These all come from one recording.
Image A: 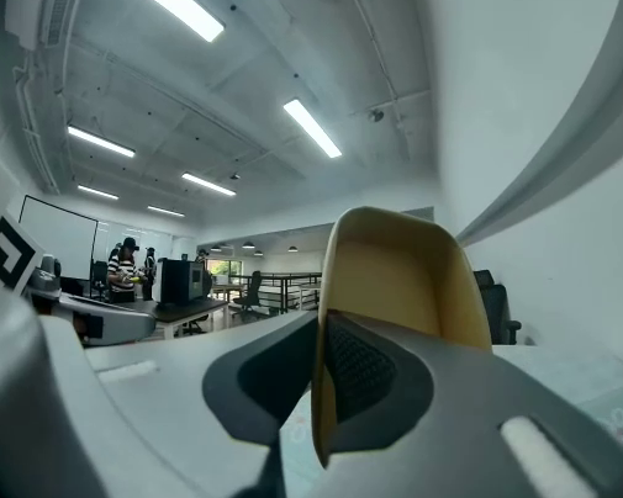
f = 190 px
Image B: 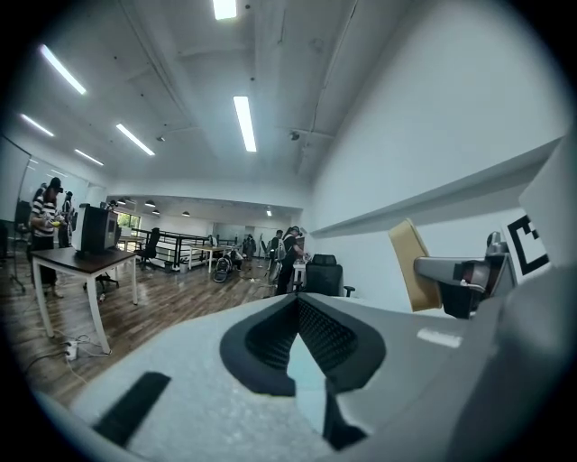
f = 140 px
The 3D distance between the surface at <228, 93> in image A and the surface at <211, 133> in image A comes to 1.23 m.
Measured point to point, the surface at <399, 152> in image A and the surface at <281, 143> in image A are 2.21 m apart.
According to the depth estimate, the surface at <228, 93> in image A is 1.95 m from the camera.
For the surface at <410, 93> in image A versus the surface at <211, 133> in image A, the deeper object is the surface at <211, 133> in image A.
